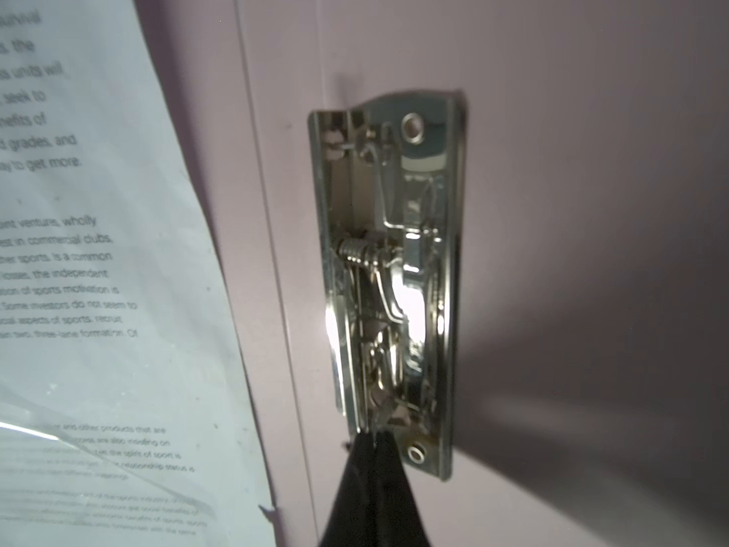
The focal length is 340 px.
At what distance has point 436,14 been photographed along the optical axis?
0.058 m

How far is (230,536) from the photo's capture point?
16.7cm

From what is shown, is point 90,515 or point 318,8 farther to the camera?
point 90,515

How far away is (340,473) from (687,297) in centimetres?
11.6

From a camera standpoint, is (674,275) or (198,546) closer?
(674,275)

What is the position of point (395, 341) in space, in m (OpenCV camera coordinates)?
(0.009, 0.017, 0.093)

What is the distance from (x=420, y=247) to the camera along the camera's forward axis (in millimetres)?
80

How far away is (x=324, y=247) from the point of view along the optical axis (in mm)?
87

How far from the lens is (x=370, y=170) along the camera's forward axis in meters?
0.078

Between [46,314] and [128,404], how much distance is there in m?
0.045

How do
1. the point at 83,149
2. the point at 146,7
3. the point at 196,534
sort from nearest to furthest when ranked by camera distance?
the point at 146,7 < the point at 83,149 < the point at 196,534

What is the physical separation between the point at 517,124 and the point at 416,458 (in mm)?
89

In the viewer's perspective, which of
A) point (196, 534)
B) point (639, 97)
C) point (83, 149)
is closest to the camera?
point (639, 97)

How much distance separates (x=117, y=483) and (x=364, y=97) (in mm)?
200

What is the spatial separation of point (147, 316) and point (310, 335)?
6.5cm

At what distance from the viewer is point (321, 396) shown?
11.6 cm

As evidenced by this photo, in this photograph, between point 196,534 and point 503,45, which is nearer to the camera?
point 503,45

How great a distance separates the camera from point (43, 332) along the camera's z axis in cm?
13.7

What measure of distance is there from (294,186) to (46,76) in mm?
79

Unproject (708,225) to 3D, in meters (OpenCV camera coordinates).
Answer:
(0.059, -0.008, 0.054)

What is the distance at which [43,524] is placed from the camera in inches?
7.64

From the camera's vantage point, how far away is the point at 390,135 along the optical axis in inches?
2.84

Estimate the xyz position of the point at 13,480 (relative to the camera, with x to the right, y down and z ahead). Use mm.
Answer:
(-177, 97, 180)
